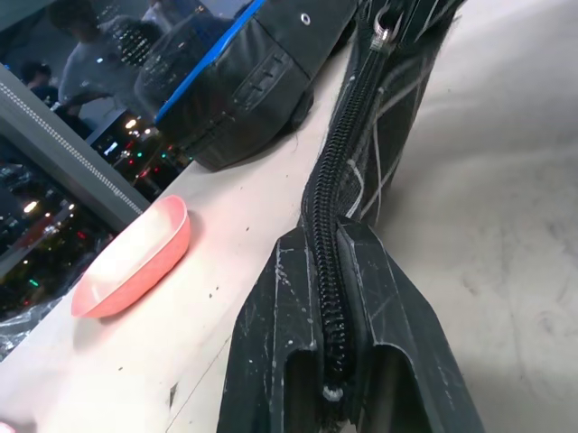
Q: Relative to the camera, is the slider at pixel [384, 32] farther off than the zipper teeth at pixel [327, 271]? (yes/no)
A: Yes.
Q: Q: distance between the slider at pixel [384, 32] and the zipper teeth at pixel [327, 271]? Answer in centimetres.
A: Around 7.6 cm.
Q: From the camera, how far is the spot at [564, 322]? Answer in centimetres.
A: Around 11.6 cm.
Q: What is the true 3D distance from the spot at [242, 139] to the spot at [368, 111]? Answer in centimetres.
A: Around 30.0 cm.
